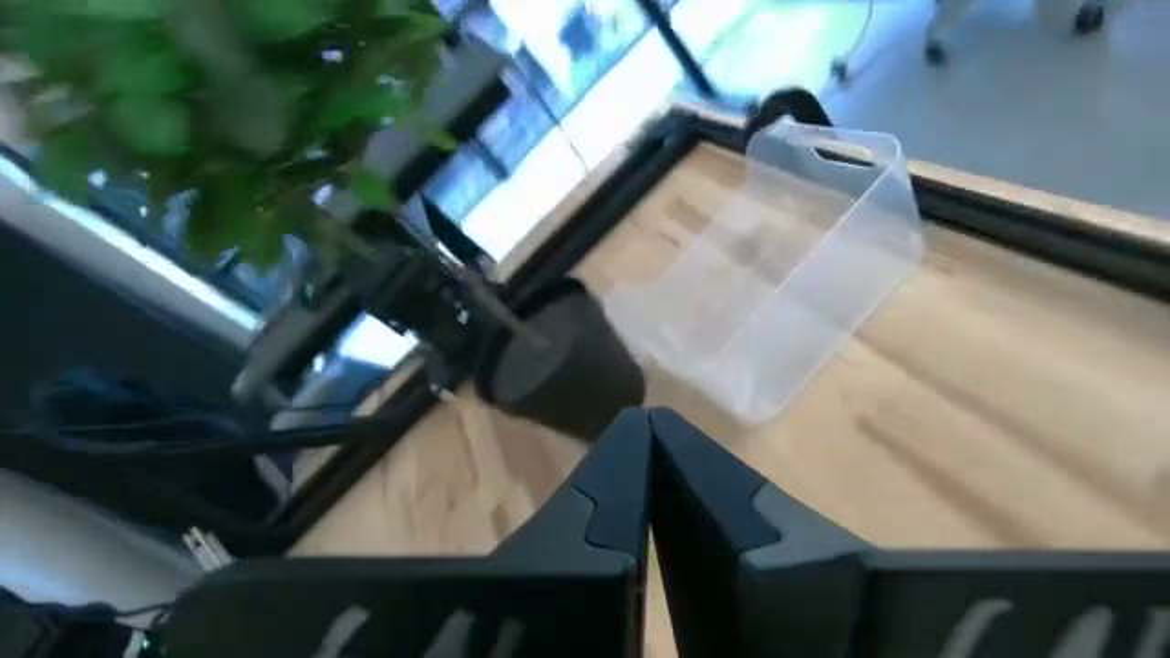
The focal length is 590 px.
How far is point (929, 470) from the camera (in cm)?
31.2
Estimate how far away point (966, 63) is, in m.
1.764
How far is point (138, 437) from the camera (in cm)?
65.4
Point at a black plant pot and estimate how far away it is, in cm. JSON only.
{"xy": [567, 382], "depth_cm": 42.3}
